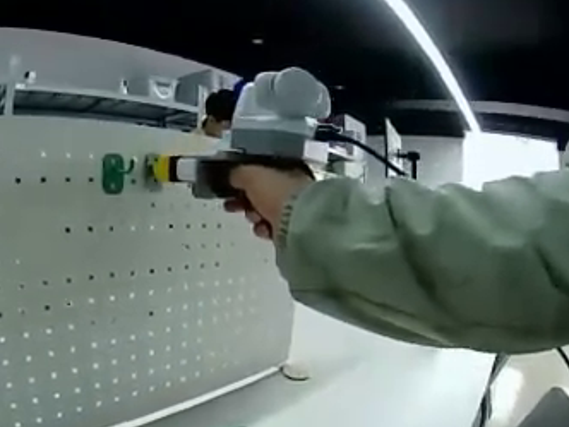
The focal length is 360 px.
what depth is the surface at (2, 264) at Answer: approximately 25.5 cm
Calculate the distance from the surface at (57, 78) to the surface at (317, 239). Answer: approximately 301.7 cm
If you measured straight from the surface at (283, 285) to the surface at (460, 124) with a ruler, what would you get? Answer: approximately 588.1 cm
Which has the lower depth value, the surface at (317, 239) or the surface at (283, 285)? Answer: the surface at (317, 239)
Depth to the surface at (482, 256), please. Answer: approximately 21.9 cm
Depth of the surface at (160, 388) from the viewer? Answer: approximately 40.2 cm
